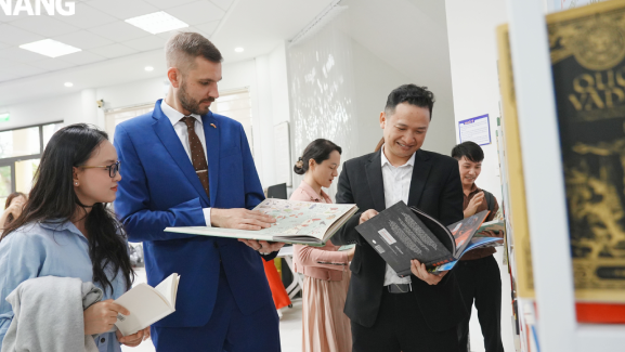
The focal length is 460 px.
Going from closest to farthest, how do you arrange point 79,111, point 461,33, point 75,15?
1. point 461,33
2. point 75,15
3. point 79,111

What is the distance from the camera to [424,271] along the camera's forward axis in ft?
4.34

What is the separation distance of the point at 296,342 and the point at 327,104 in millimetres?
3173

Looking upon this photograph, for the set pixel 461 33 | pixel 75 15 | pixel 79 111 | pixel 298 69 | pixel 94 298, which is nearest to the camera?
pixel 94 298

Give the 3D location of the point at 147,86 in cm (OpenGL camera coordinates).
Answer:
(-304, 166, -837)

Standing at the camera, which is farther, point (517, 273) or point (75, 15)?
point (75, 15)

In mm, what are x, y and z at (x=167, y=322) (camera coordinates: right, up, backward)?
(-452, -455, -1413)

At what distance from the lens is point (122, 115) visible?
28.0 feet

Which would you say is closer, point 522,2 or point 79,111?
point 522,2

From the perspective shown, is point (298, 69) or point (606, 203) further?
point (298, 69)

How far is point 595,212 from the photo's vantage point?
14.7 inches

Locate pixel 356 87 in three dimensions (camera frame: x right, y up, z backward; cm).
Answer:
(67, 134, -691)

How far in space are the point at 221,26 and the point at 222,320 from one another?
5530 mm

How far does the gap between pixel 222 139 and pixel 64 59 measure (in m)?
6.74

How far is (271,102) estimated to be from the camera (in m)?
7.52

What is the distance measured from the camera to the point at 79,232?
4.50 feet

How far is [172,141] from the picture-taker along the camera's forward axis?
1.52 meters

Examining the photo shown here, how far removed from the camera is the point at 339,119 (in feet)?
19.5

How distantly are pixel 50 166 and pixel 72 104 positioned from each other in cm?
856

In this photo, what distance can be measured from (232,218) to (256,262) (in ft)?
0.92

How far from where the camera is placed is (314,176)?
2.75m

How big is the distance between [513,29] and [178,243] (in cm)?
131

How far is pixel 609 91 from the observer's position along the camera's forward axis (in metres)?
0.37
